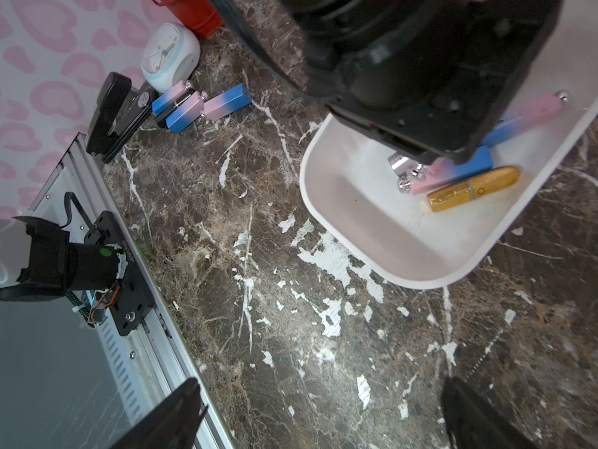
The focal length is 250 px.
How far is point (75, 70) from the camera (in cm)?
46.4
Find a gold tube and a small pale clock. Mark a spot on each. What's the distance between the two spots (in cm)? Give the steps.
Gold tube: at (459, 194), depth ≈ 22.6 cm
Small pale clock: at (172, 50), depth ≈ 39.5 cm
Offset in the image plane ≈ 42.4 cm
Depth offset = 39.5 - 22.6 = 16.9 cm
Straight-line distance = sqrt(offset in the image plane^2 + depth offset^2) = sqrt(42.4^2 + 16.9^2) = 45.6 cm
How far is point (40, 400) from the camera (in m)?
0.417
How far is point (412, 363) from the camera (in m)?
0.234
